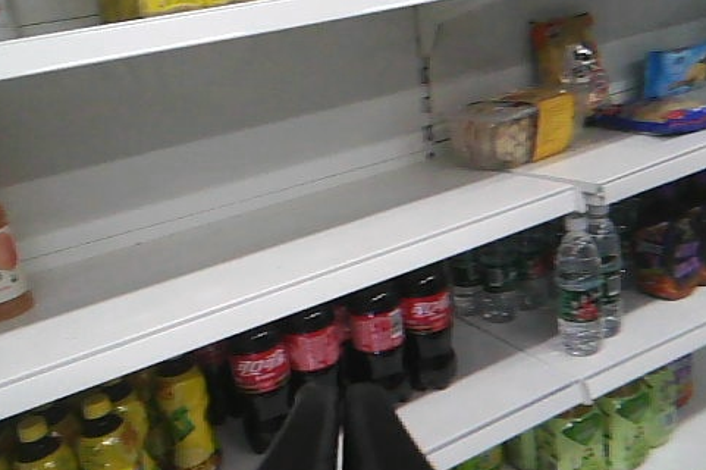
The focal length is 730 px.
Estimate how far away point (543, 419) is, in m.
1.057
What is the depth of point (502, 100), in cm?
113.2
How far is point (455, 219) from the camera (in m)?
0.936
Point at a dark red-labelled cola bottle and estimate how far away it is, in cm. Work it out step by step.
Pixel: (424, 288)
Opposite edges: (406, 329), (451, 325)
Apparent size = sqrt((451 - 406)**2 + (329 - 325)**2) = 45 px
Actual size ~ 6.8 cm
Depth = focal length * actual size / apparent size = 730 * 6.8 / 45 = 110.3 cm
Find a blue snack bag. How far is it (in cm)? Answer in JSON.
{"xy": [677, 71], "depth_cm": 136.2}
